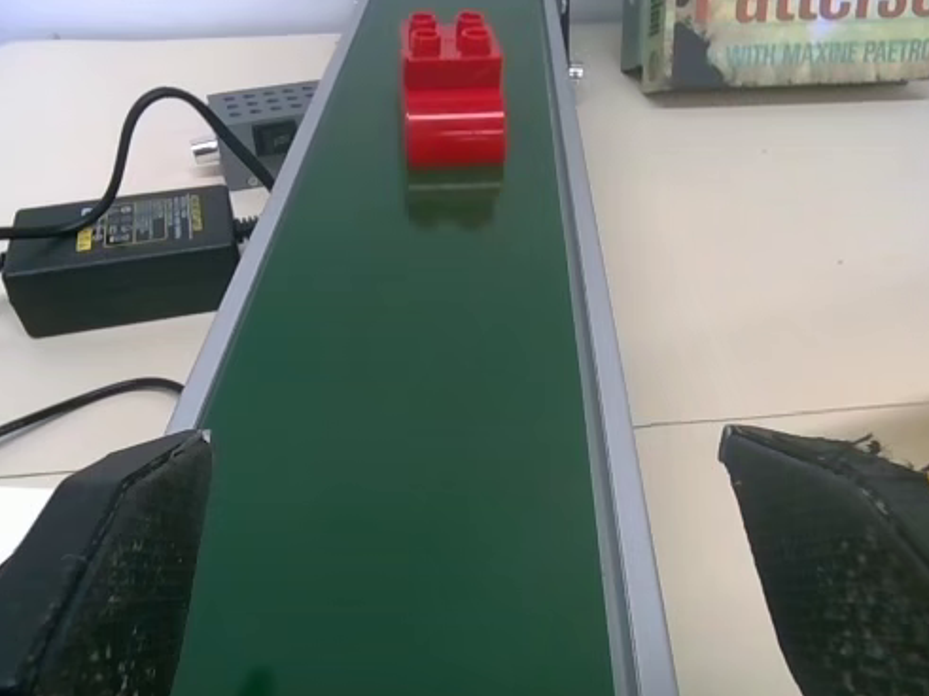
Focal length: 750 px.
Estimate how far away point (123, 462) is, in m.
0.082
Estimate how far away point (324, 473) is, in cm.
14.1
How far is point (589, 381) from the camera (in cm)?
16.1
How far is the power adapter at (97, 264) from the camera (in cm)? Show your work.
Real span ≈ 9.0 cm
Endpoints: (5, 279), (236, 243)
Span in the image = √((236 - 5)² + (279 - 243)²) = 234 px
Depth = focal length · real span / span in the image = 750 · 9.0 / 234 = 28.8 cm
